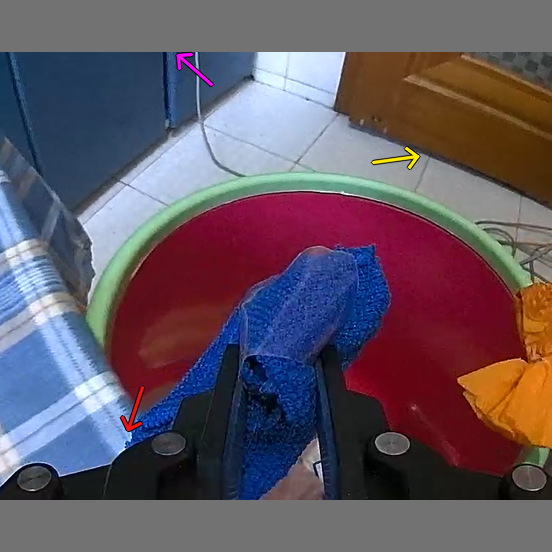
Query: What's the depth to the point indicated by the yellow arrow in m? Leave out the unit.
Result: 1.156
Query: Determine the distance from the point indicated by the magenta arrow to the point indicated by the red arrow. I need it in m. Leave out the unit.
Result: 0.961
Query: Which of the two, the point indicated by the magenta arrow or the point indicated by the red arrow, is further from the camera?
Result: point indicated by the magenta arrow
